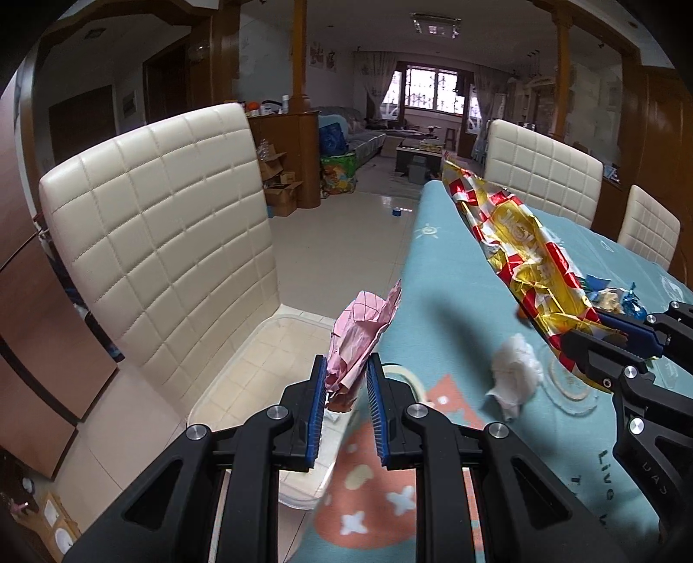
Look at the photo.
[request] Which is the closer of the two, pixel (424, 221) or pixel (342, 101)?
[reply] pixel (424, 221)
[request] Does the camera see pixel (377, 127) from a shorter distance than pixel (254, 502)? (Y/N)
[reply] N
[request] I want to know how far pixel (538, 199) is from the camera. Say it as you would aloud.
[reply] fifty-eight centimetres
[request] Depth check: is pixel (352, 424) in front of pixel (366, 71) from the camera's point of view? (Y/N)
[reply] Y
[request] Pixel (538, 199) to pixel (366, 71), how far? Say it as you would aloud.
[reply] five hundred fifty-five centimetres
